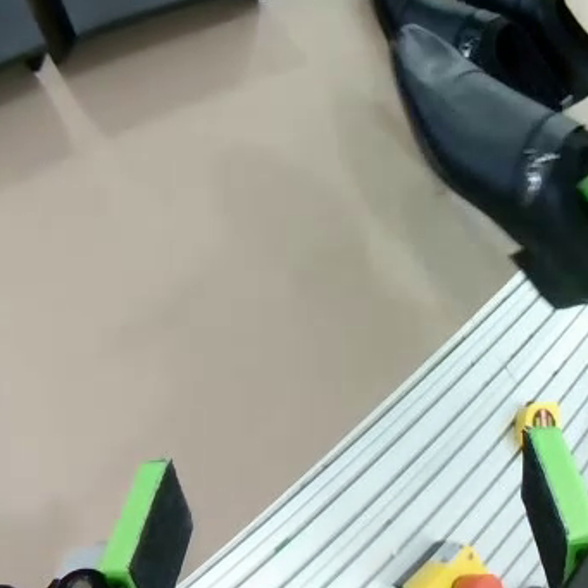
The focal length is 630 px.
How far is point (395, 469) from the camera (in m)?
0.646
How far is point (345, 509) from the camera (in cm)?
60.6
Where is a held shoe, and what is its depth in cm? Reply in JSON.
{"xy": [506, 159], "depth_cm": 45.5}
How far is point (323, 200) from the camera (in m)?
0.540
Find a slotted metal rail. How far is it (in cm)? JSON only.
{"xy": [480, 428], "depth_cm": 70.8}
